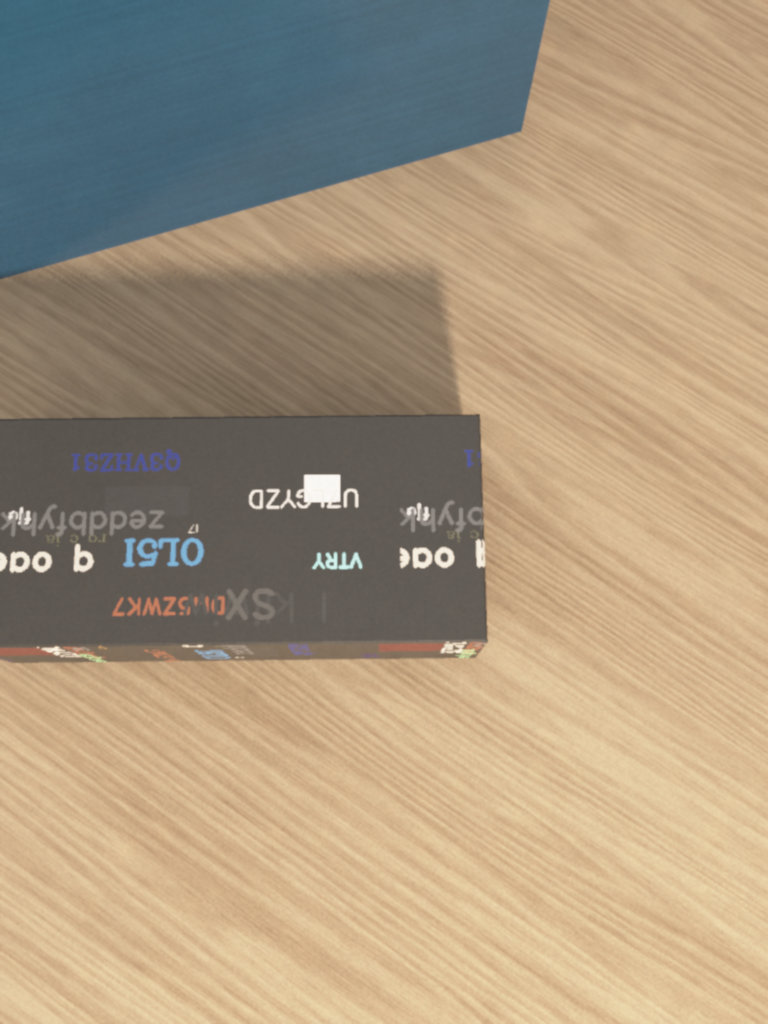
Operator: Is the box seen at (x=241, y=538) more distant from the camera than 10 centimeters? Answer in JSON.
Robot: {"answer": true}
Operator: depth check: the point at (x=217, y=204) vs the point at (x=191, y=10), which is farther
Answer in JSON.
Robot: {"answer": "point at (x=217, y=204)"}
Operator: Tell me how far into the scene the point at (x=408, y=425) sits, measured from the camera. (Unit: centimeters) Round it. Answer in JSON.
Robot: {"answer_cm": 37}
Operator: Checking: how far is the point at (x=81, y=28) from the box seen at (x=241, y=538)? (Unit: centimeters) Round it. Answer in JSON.
Robot: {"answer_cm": 16}
Operator: What's the distance from my viewpoint to the point at (x=350, y=153)? (Unit: centimeters) Round it. Answer in JSON.
Robot: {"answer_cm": 43}
Operator: What's the distance from my viewpoint to the point at (x=88, y=638)? (Unit: centimeters) Round it. Answer in JSON.
Robot: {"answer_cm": 35}
Operator: The point at (x=81, y=28) — depth? (Unit: centimeters) Round it. Answer in JSON.
Robot: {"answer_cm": 32}
Operator: How far apart are the point at (x=88, y=638) and the point at (x=191, y=10) in real space, point to point? (Unit: centimeters) Round it. Answer in JSON.
Robot: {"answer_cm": 20}
